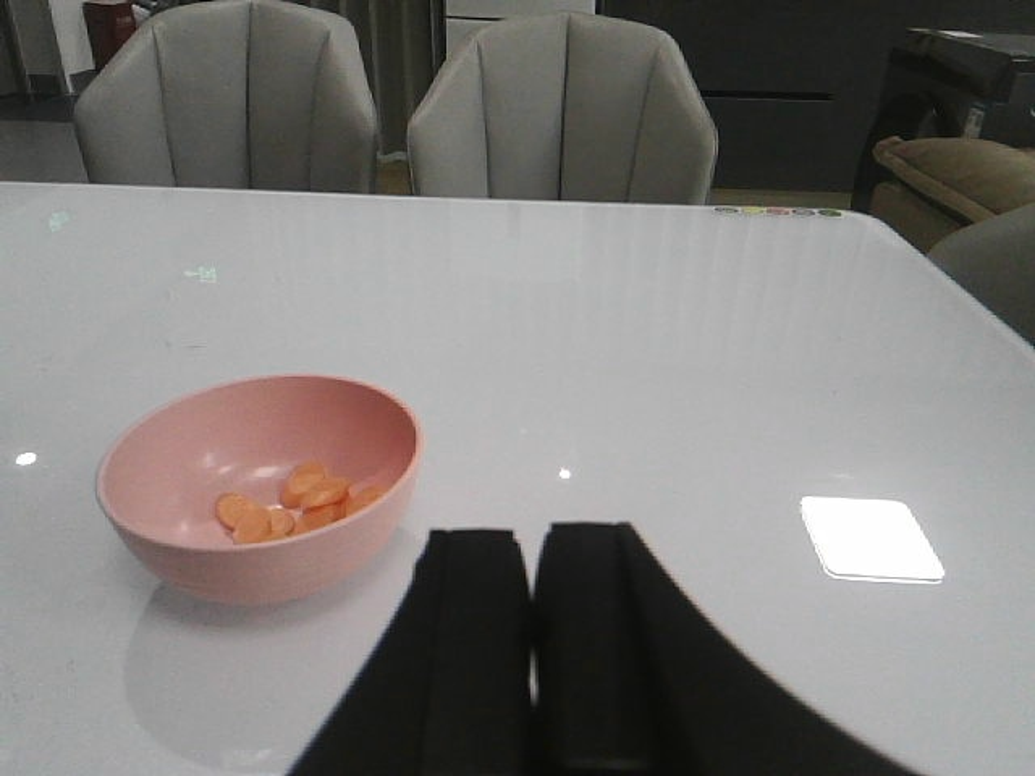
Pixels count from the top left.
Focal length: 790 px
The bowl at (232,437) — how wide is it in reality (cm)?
12.6 centimeters
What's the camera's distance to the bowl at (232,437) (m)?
0.403 meters
